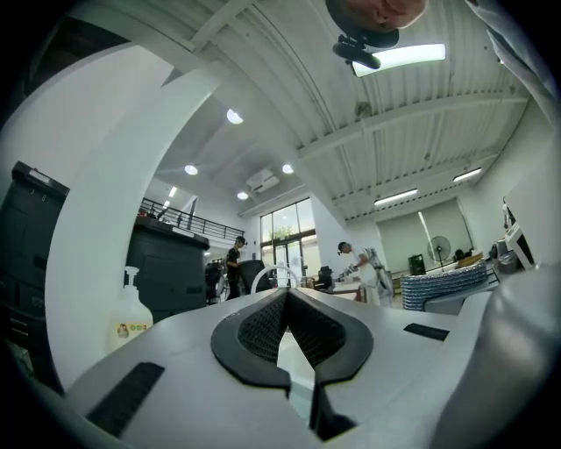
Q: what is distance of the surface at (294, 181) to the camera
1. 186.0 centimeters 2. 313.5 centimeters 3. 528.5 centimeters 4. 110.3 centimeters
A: 3.
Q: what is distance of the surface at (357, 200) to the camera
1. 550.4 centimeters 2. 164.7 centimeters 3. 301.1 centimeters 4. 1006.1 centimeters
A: 3.
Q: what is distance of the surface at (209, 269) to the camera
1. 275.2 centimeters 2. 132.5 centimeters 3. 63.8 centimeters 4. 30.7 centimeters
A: 1.
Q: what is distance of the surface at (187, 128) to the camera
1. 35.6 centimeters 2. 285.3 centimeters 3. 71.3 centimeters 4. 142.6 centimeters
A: 2.
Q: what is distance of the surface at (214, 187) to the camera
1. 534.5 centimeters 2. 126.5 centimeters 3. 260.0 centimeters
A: 1.
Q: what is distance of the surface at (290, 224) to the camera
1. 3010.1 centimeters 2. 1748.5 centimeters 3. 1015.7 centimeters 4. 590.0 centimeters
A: 4.
